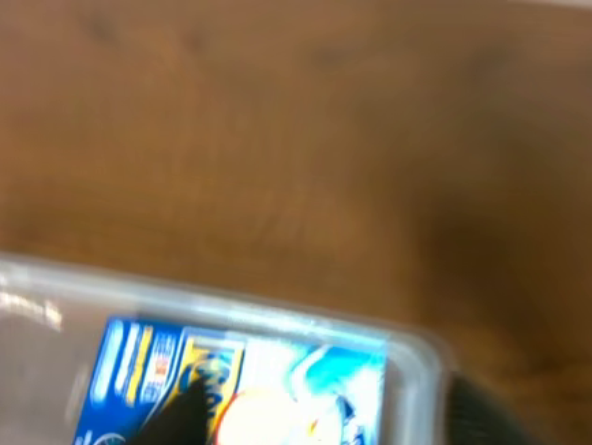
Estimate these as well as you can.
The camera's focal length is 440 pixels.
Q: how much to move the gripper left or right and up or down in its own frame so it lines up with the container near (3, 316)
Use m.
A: 0.224 meters to the left, 0.098 meters down
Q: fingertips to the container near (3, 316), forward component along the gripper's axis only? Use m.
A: 0.179 meters
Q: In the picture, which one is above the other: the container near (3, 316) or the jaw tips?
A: the container near (3, 316)
